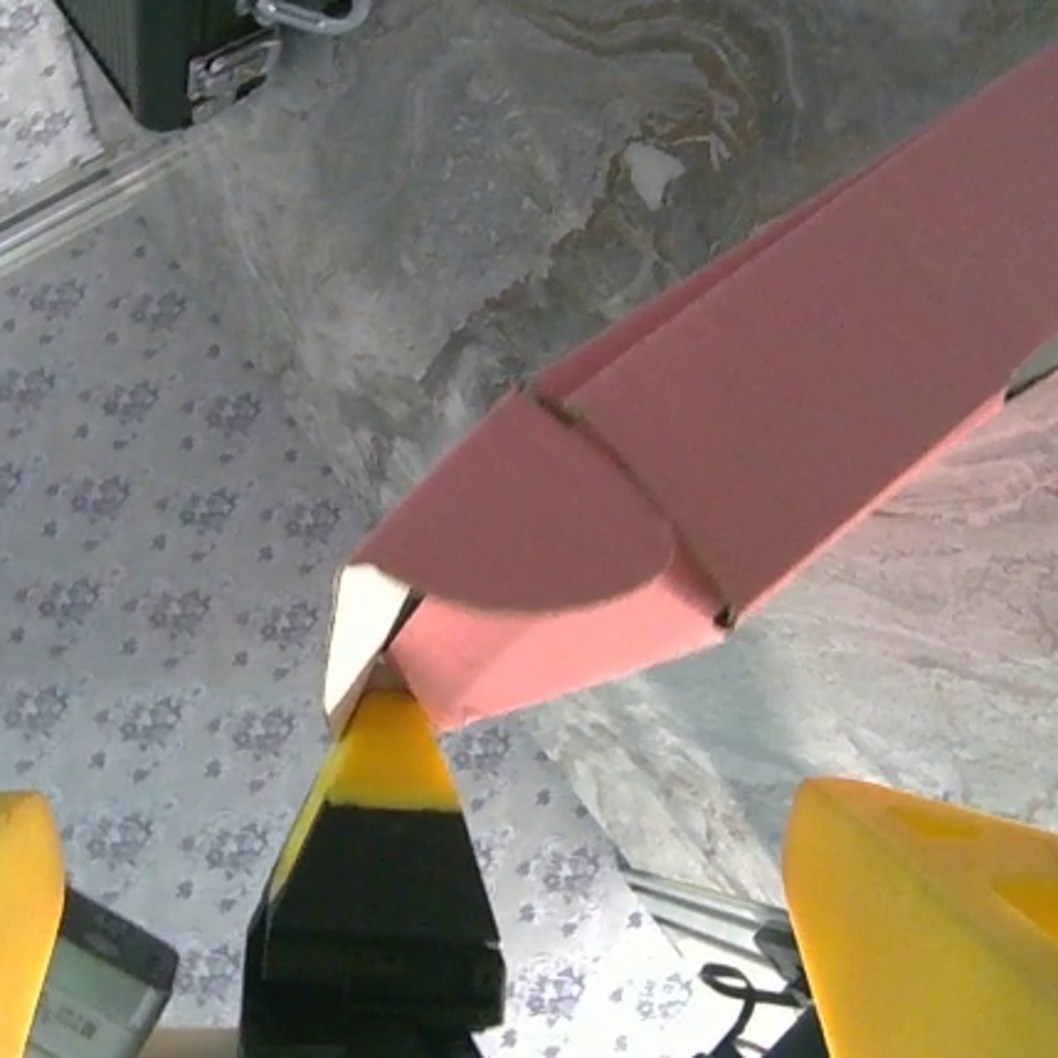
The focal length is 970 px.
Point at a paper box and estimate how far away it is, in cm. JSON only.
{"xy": [637, 496], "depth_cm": 9.4}
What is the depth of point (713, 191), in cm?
24.9
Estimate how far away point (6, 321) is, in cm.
82.4
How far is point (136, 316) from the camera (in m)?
0.841
